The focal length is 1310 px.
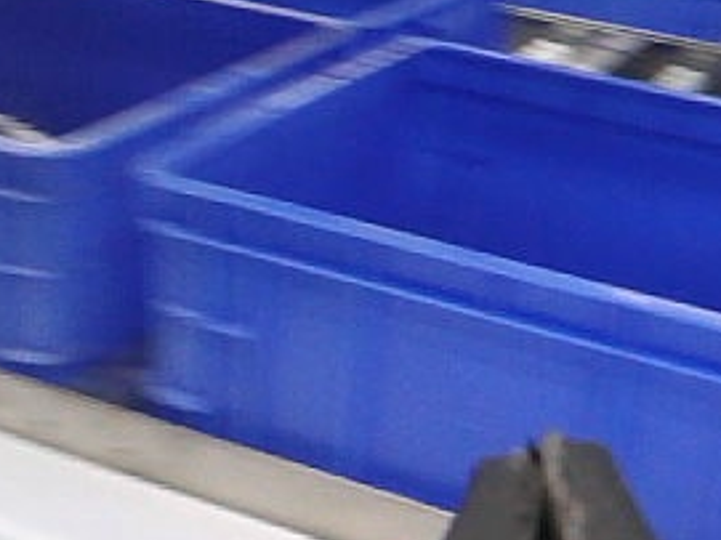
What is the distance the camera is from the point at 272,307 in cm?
69.3

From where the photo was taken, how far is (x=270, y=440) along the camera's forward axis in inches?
28.76

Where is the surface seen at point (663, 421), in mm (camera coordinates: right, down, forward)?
(142, 71, 607)

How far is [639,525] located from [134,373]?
0.726 meters

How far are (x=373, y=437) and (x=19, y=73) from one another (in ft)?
1.938

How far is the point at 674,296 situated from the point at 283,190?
0.287 metres

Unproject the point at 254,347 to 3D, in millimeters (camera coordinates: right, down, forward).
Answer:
(-55, 40, 708)

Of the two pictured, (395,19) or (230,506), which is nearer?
(230,506)

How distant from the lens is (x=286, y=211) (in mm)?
667

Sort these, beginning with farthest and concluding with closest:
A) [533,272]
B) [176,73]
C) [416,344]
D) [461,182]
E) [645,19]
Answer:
[645,19] → [176,73] → [461,182] → [416,344] → [533,272]

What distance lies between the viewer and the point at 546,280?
60.9 centimetres

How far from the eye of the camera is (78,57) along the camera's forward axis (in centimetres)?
110.8

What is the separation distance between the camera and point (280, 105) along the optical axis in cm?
81.4

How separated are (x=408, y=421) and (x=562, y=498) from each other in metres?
0.583

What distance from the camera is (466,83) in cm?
93.3

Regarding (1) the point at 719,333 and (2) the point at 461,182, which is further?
(2) the point at 461,182

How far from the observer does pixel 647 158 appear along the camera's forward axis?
884mm

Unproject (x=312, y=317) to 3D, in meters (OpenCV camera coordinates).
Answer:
(-0.024, 0.024, 0.683)

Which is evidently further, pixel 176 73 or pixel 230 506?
pixel 176 73

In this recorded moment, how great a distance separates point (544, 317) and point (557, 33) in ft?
3.321

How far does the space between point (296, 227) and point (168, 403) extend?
0.150 meters

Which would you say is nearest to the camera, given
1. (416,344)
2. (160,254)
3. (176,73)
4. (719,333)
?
(719,333)

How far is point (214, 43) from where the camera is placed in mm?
1036
